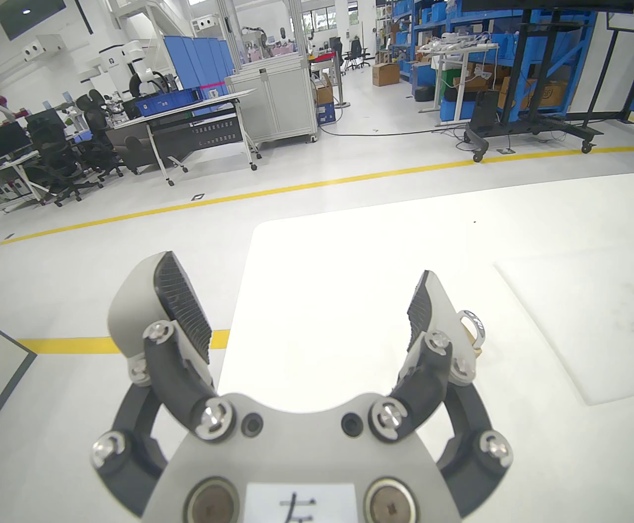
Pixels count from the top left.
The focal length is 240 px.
Operator: Estimate the camera's range to point [287, 24].
Options: 1.6 meters | 2.3 meters | 1.1 meters
Robot: 2.3 meters
Operator: How much more remote from the camera is point [86, 182] than point [258, 269]?
Options: 6.1 meters | 2.8 meters
Robot: 2.8 meters
Operator: checking depth order, point [244, 157] or point [359, 392] nearer the camera?
Options: point [359, 392] | point [244, 157]
Robot: point [359, 392]
Operator: Is point [191, 167] nearer than 2.3 meters to the camera or not?
Options: Yes | No
Robot: No
Operator: In this picture, how far from the camera is point [144, 56]?
Options: 5.3 meters | 10.4 meters | 1.3 meters | 2.7 meters
Robot: 2.7 meters
